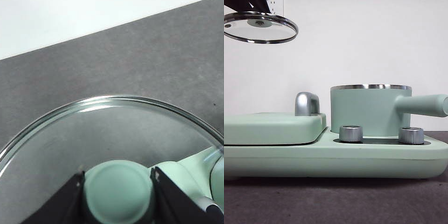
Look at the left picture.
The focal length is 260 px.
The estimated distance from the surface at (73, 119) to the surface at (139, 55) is 0.45 m.
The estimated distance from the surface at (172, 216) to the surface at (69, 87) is 0.47 m.
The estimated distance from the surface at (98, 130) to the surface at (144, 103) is 0.03 m.
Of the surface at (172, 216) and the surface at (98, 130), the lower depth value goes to the surface at (172, 216).
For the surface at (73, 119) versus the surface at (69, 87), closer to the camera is the surface at (73, 119).
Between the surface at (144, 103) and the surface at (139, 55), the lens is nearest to the surface at (144, 103).
